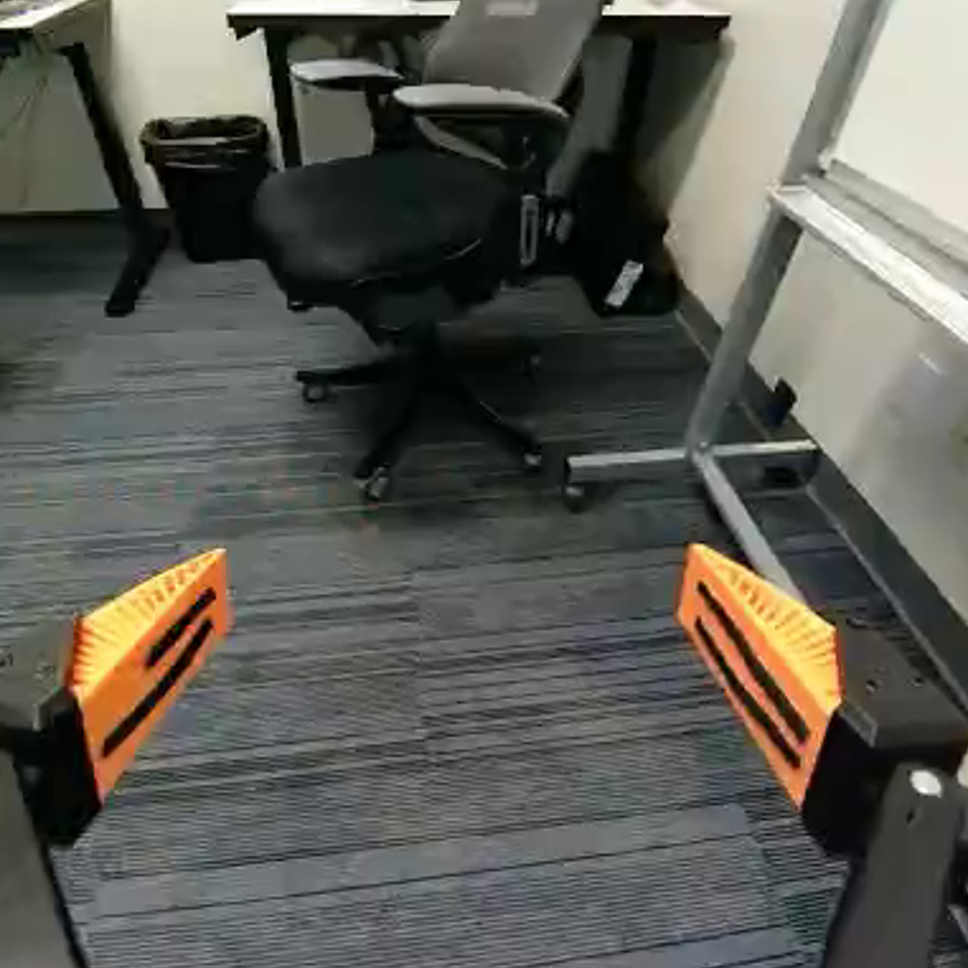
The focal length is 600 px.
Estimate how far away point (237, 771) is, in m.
0.886
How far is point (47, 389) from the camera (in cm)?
154.5
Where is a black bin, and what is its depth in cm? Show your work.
Position in the image: (212, 161)
Edges: (207, 118), (207, 260)
Apparent span = 260 - 118 = 142 px
Actual span ≈ 45.1 cm
Distance from the camera = focal length · actual span / apparent span = 600 · 45.1 / 142 = 190.6 cm
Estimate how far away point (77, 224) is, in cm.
221.4
